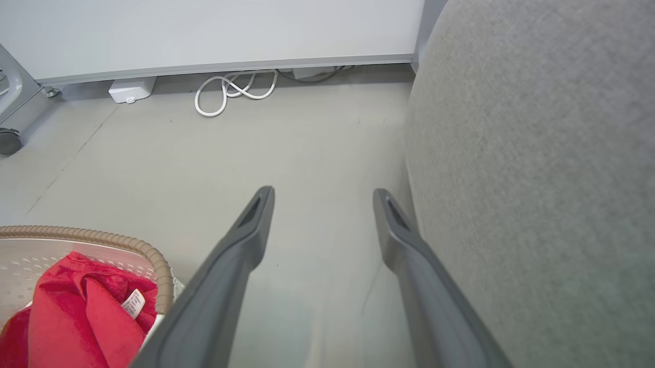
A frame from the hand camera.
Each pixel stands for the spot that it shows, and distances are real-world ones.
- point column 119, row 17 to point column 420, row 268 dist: 69.1 cm
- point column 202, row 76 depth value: 67.3 cm
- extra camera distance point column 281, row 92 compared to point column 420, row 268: 54.0 cm
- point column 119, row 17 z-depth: 47.4 cm
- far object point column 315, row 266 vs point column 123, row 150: Point column 123, row 150
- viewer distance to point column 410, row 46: 52.4 cm
